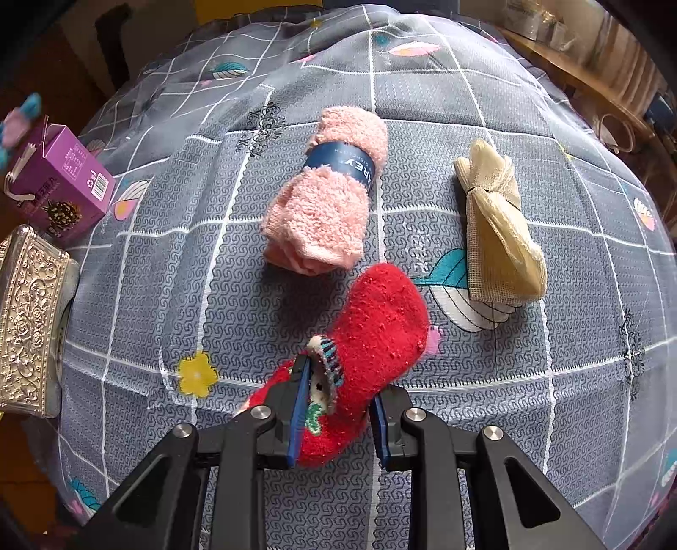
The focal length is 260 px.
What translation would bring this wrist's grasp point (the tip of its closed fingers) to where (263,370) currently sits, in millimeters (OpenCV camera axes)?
(-41, 4, 4)

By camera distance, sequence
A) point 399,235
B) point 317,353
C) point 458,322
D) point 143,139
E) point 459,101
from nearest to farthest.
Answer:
1. point 317,353
2. point 458,322
3. point 399,235
4. point 459,101
5. point 143,139

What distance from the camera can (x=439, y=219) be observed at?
5.92 inches

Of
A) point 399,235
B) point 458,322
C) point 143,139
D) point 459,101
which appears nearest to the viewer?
point 458,322

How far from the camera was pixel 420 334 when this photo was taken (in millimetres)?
100

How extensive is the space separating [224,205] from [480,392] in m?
0.209

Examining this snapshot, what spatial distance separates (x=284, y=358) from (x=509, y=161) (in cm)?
19.7

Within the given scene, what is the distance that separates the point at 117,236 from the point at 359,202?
0.218 meters

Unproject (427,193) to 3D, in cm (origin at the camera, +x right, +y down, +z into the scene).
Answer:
(6.1, -6.8, 15.7)

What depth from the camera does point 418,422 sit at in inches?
2.90

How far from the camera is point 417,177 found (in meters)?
0.163

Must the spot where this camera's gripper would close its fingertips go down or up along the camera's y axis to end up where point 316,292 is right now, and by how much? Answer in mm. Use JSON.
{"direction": "up", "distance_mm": 39}

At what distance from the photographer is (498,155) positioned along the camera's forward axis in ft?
0.430

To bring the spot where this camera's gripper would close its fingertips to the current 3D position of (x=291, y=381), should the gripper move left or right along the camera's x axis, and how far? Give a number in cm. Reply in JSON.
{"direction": "left", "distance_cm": 1.8}

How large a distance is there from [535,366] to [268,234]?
0.567 feet

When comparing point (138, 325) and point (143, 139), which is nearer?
point (138, 325)

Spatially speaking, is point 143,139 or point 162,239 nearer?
point 162,239

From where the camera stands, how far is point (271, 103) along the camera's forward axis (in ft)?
0.670

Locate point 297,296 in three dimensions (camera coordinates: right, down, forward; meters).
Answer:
(-0.022, 0.000, 0.146)

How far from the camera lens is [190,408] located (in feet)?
0.420

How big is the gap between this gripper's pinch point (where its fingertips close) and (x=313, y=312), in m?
0.033

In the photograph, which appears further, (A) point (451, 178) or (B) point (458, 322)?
(A) point (451, 178)

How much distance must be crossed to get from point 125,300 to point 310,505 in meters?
0.194

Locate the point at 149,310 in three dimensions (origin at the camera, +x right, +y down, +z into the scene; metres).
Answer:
(-0.135, 0.010, 0.152)

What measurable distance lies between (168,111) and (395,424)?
0.492m

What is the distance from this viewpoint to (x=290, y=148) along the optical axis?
0.187 metres

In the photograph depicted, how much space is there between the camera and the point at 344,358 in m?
0.096
